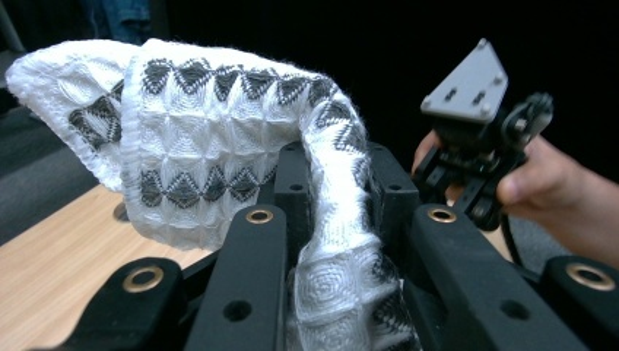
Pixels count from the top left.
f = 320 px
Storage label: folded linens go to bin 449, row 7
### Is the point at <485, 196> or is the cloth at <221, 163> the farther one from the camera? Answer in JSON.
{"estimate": "point at <485, 196>"}

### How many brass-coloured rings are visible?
There are four brass-coloured rings.

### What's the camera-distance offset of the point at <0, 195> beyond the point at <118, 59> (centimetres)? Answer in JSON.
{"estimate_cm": 123.6}

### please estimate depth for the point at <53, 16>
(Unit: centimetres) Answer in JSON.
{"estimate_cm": 173.9}

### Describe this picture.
A black gripper holds a white textured cloth with dark patterned bands above a light wooden surface, while a hand on the right holds another black device with a grey plate.

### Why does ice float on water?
Ice floats because it is less dense than liquid water.

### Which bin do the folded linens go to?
Bin 449

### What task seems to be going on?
A piece of patterned fabric is being held and handled with grippers, perhaps to fold it.

